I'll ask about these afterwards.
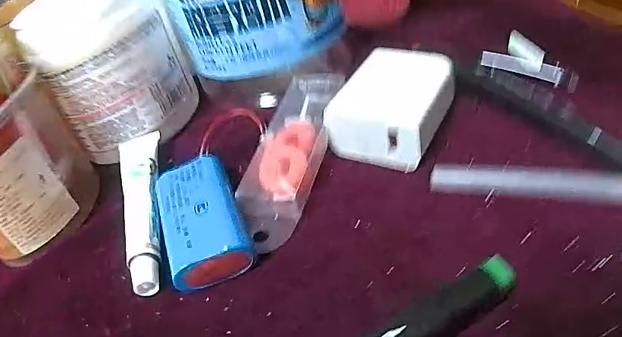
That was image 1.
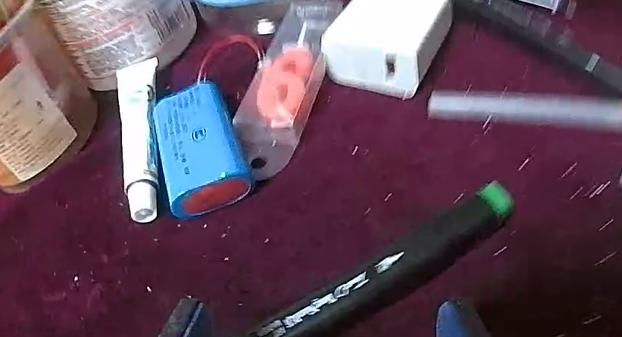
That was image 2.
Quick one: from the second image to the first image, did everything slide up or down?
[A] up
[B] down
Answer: B
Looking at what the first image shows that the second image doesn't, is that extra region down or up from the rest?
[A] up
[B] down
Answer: A
